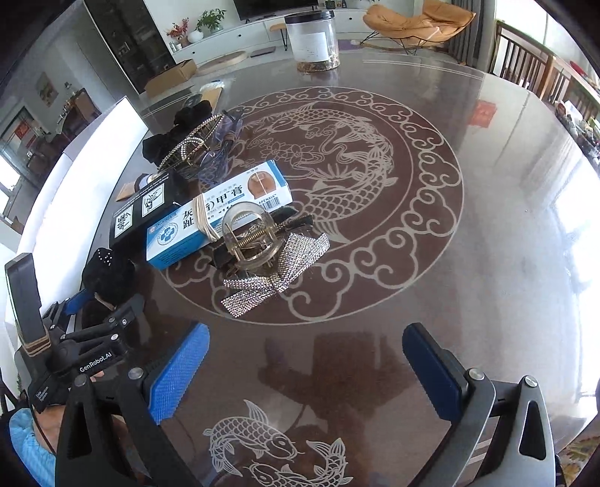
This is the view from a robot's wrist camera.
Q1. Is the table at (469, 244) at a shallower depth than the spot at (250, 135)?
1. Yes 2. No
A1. 1.

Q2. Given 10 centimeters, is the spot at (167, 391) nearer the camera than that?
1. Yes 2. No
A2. 1.

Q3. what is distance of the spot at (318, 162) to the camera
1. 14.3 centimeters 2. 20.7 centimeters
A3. 2.

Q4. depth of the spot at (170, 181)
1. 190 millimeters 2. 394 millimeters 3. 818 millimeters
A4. 1.

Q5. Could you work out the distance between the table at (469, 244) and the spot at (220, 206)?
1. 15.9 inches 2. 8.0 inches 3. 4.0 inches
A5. 2.

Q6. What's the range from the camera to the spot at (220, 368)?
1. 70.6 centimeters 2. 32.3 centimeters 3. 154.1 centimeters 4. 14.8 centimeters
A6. 4.

